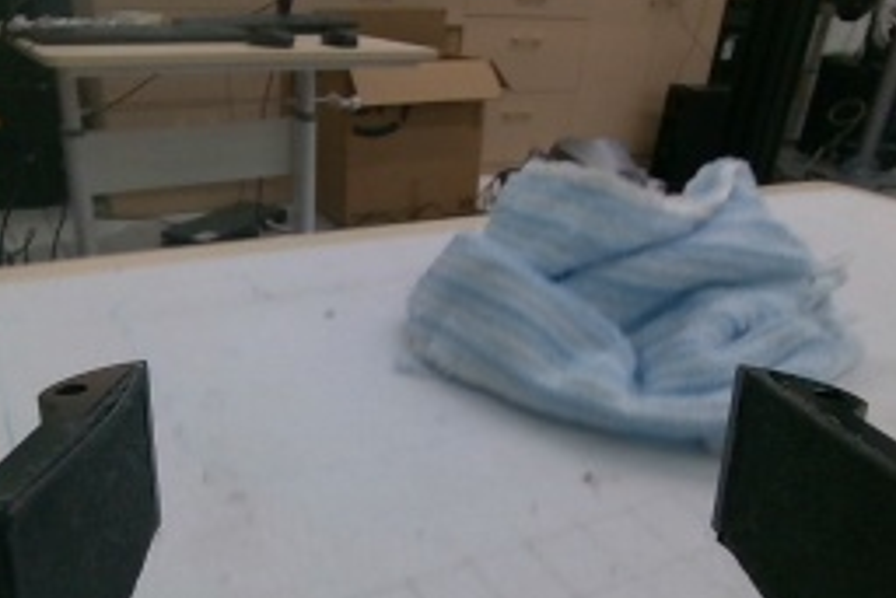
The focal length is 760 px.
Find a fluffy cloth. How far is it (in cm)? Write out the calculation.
Position in the image: (624, 292)
Edge pixels: (411, 304), (827, 304)
Span in pixels = 827 - 411 = 416 px
Real span: about 17.7 cm
Distance from the camera = focal length * real span / span in pixels = 760 * 17.7 / 416 = 32.3 cm
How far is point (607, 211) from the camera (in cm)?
29.7
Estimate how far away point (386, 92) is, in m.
2.212
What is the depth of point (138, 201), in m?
2.456
